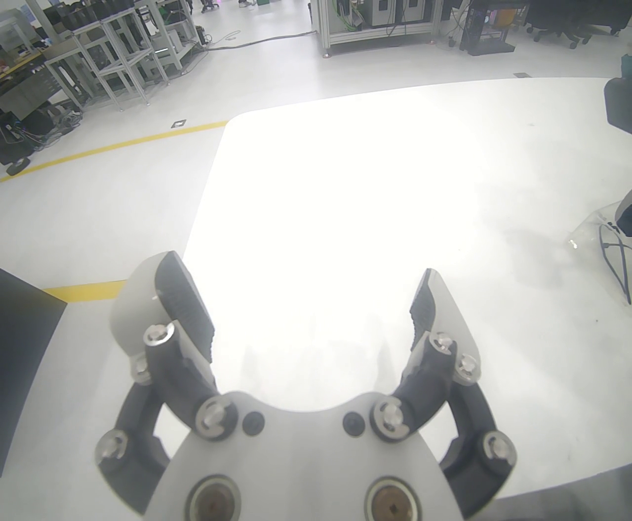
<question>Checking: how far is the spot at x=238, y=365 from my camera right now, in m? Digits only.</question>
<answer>0.201</answer>
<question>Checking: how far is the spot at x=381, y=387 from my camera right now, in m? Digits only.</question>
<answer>0.178</answer>
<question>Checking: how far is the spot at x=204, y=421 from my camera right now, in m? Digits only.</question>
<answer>0.055</answer>
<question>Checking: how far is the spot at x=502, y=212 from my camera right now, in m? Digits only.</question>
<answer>0.257</answer>
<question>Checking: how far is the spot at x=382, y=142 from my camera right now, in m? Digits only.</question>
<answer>0.360</answer>
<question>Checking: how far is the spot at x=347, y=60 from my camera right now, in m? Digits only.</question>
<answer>2.357</answer>
